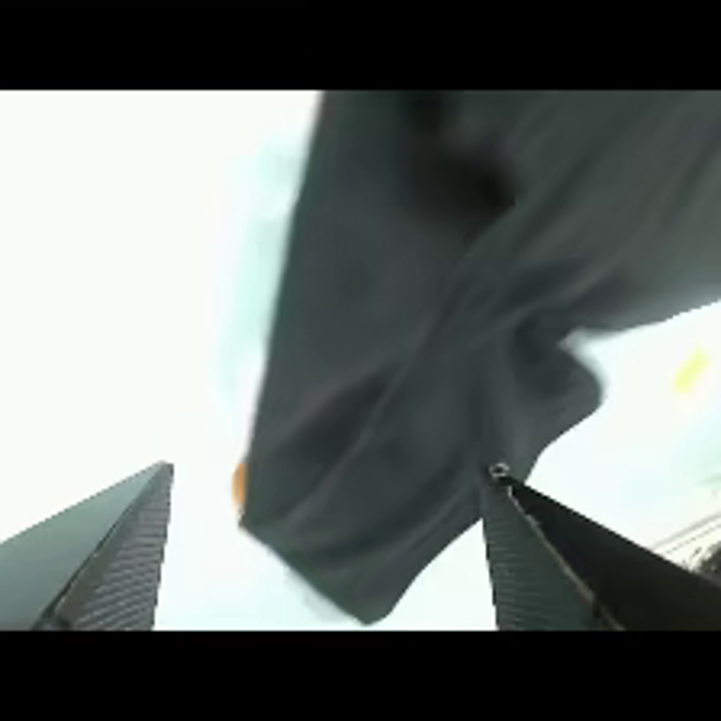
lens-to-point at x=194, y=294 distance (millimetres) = 238
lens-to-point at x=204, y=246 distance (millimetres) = 232
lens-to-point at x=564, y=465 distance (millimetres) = 451
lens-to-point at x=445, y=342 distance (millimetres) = 327
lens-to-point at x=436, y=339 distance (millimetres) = 322
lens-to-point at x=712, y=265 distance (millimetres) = 437
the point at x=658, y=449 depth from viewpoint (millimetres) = 522
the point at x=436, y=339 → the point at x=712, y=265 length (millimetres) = 212
